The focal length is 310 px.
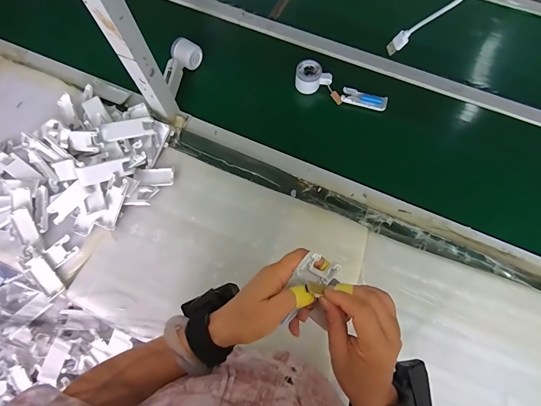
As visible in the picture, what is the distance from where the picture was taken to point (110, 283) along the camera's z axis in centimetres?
60.7

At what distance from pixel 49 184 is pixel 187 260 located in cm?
33.8

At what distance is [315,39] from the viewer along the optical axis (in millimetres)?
817

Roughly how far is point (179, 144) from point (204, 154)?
0.206 ft

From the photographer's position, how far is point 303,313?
1.152ft

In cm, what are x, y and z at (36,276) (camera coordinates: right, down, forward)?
(-44.2, 14.0, 58.7)

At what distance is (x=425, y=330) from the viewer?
0.565m

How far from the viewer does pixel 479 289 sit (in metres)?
0.573

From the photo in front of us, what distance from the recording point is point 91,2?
0.461 m

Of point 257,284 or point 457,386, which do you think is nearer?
point 257,284

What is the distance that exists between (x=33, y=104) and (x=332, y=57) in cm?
74.8

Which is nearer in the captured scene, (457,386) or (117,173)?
(457,386)

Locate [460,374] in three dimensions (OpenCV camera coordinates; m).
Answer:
(0.327, 0.295, 0.527)

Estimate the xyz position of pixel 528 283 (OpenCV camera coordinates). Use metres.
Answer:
(0.484, 0.151, 0.575)

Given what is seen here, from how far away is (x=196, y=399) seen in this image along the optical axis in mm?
269

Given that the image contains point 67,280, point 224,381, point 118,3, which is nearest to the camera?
point 224,381

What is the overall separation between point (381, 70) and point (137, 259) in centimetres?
72.8

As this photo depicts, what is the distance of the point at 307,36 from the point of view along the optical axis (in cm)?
82.0

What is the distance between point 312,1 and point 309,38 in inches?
10.44

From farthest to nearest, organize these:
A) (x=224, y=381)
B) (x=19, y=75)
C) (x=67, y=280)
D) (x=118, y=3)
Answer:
(x=19, y=75) > (x=67, y=280) > (x=118, y=3) > (x=224, y=381)

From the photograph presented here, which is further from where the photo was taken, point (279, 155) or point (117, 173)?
point (279, 155)

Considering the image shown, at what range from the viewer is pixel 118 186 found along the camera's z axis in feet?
2.037

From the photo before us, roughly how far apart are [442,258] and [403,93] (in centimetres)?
43.1
